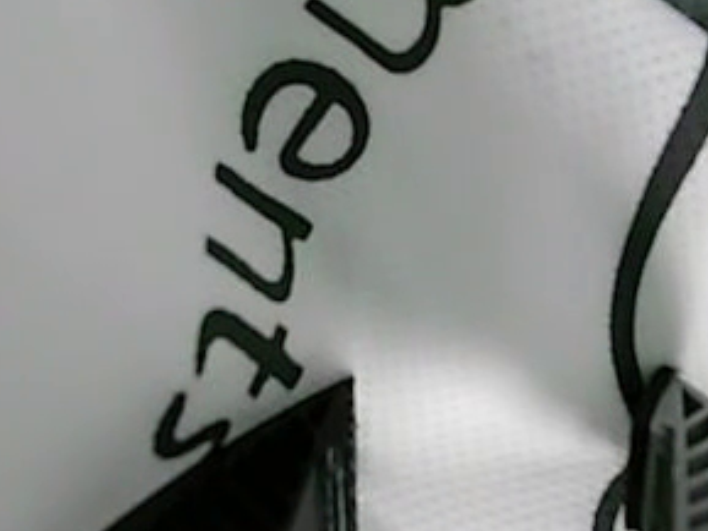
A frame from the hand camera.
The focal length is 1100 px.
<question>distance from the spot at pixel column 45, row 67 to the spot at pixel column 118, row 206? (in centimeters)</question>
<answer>Around 2 centimeters</answer>
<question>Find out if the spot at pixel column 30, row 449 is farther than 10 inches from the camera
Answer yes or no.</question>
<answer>No</answer>
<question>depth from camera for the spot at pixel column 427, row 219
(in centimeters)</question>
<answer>Around 14 centimeters</answer>
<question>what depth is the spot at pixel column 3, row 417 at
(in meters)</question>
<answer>Around 0.14 meters</answer>
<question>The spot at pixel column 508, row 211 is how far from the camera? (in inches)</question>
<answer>Around 5 inches</answer>
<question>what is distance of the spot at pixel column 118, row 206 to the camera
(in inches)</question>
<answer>Around 5 inches</answer>
